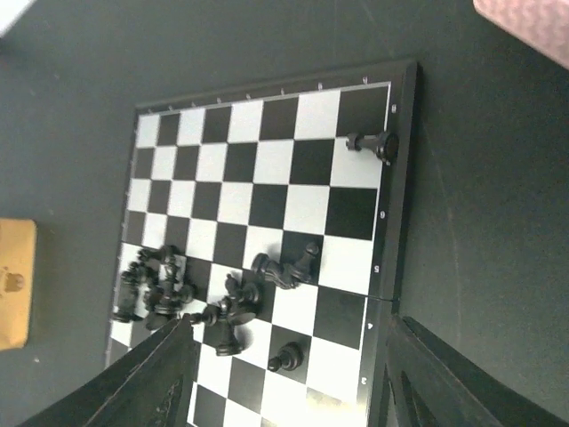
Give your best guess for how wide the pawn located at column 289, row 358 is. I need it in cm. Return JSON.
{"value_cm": 1.5}
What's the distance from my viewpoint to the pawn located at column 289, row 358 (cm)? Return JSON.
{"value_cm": 22.5}
